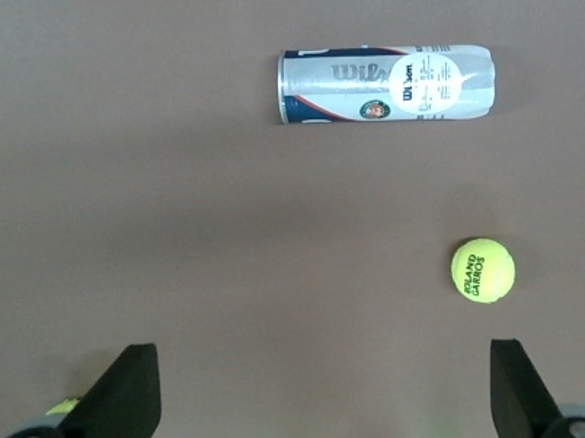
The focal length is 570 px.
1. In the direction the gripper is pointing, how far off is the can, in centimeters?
Estimated 38.9 centimeters.
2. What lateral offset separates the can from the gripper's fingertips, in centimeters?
5.7 centimeters to the right, more or less.
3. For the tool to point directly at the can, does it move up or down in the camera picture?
Up, in the camera frame.
